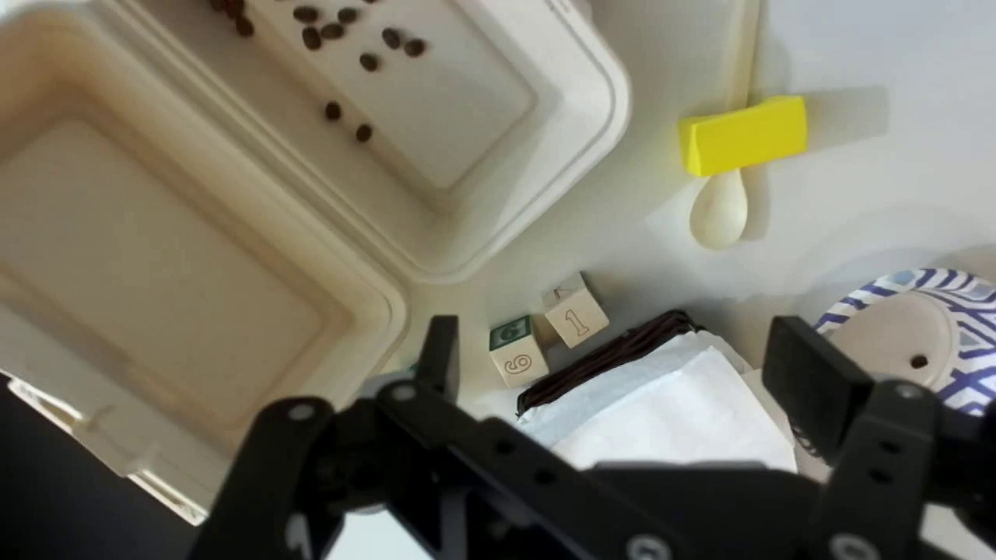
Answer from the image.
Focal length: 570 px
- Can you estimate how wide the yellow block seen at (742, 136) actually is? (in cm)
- I'd estimate 3.1 cm.
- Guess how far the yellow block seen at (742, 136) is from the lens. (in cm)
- It's about 31.0 cm away.
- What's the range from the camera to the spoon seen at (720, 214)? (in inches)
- About 13.8 in.
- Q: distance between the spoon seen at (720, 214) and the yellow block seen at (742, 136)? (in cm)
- It comes to 5.6 cm.
